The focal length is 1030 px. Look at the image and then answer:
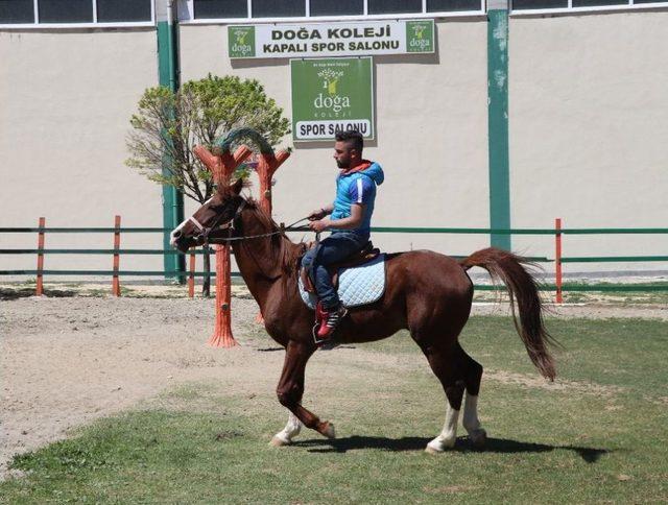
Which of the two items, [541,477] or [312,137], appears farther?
[312,137]

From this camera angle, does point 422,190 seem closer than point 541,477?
No

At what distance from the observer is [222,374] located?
11914 millimetres

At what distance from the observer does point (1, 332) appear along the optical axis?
14758 millimetres

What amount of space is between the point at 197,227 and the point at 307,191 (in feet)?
49.8

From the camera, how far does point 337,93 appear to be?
23.7m

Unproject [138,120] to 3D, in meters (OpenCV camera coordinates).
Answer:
(-3.89, -2.62, 20.42)

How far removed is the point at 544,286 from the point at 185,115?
1202cm

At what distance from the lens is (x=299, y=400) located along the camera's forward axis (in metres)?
8.45

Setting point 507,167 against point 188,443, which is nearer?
point 188,443

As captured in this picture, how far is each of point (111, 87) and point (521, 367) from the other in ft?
47.8

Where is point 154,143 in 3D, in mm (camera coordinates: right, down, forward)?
(-3863, -2354, 22188)

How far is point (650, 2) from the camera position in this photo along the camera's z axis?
23219mm

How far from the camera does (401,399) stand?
34.6ft

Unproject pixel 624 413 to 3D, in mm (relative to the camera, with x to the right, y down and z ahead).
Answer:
(2765, 1534, 9781)

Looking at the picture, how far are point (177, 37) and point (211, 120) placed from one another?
17.0ft

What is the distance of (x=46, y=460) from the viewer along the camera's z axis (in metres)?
7.87

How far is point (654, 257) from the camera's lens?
20.2 metres

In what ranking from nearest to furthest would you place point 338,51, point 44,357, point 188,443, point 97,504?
1. point 97,504
2. point 188,443
3. point 44,357
4. point 338,51

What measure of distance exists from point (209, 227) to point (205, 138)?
36.9 feet

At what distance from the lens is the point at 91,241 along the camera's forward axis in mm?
24047

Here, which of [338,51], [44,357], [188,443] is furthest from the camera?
[338,51]

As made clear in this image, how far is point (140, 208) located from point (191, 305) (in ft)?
20.1
